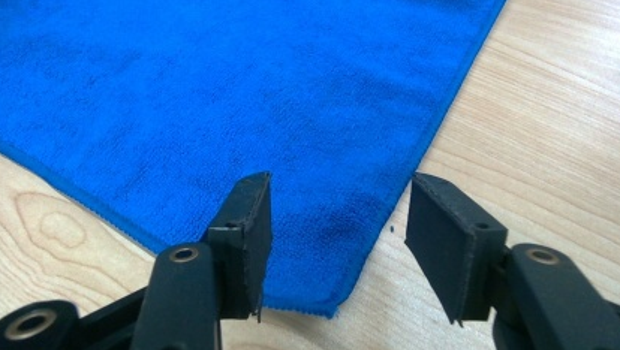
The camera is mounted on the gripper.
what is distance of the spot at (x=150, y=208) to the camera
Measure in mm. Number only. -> 149
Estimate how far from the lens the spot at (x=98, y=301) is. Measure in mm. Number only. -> 132
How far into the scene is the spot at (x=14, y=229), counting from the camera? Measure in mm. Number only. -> 146
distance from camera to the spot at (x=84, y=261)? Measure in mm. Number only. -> 139
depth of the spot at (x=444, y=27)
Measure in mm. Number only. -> 201
